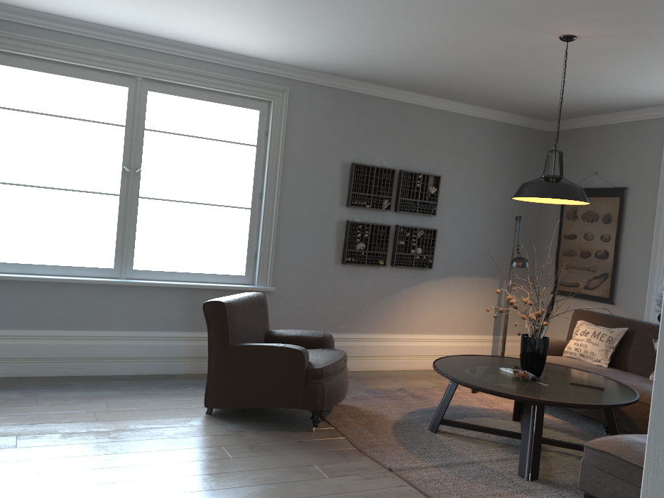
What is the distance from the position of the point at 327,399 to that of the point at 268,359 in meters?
0.46

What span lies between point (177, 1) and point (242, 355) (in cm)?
238

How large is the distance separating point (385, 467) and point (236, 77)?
341cm

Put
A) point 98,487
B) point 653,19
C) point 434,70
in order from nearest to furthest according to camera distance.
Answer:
point 98,487
point 653,19
point 434,70

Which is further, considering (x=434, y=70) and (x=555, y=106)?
(x=555, y=106)

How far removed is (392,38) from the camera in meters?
4.50

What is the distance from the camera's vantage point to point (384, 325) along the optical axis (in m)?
6.25

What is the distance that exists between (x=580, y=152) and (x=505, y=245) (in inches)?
48.8

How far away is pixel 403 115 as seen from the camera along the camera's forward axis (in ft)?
20.3

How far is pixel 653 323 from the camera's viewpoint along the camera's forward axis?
17.0ft

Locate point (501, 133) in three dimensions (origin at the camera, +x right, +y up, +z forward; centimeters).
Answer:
(181, 123, 675)

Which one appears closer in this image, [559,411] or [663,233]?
[559,411]

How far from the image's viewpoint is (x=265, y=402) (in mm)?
4160

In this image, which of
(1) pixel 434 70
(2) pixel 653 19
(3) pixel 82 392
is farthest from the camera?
(1) pixel 434 70

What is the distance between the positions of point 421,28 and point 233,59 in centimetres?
182

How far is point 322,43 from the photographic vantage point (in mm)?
4775

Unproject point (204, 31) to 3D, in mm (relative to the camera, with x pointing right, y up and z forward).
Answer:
(-964, 1641, 4737)

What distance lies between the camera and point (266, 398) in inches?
163

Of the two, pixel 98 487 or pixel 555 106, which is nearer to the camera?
pixel 98 487

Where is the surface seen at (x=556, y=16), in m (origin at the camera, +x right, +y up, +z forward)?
(1.34, 1.39, 3.80)

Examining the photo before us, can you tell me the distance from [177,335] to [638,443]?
141 inches

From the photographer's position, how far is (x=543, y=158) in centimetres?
704

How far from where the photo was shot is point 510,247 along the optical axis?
22.7 feet
